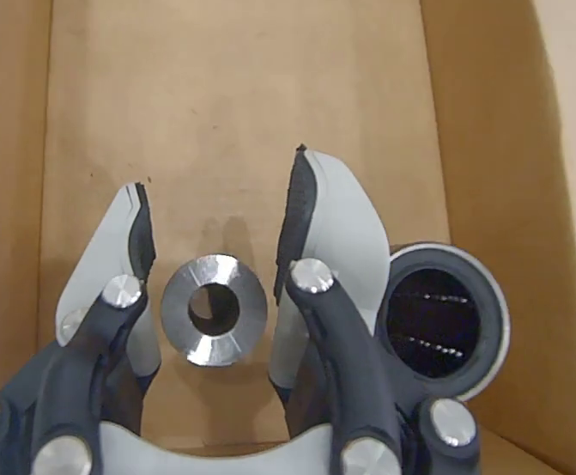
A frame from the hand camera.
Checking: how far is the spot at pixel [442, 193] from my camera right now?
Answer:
Along the camera's viewing axis, the spot at pixel [442, 193] is 22.2 centimetres out.
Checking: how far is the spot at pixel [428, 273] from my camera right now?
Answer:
Along the camera's viewing axis, the spot at pixel [428, 273] is 14.8 centimetres out.
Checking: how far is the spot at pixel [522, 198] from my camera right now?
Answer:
Along the camera's viewing axis, the spot at pixel [522, 198] is 17.9 centimetres out.
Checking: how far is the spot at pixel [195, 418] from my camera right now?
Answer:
Along the camera's viewing axis, the spot at pixel [195, 418] is 19.0 centimetres out.
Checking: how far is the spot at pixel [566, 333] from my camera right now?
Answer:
Along the camera's viewing axis, the spot at pixel [566, 333] is 16.5 centimetres out.
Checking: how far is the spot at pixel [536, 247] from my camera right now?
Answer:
Along the camera's viewing axis, the spot at pixel [536, 247] is 17.4 centimetres out.
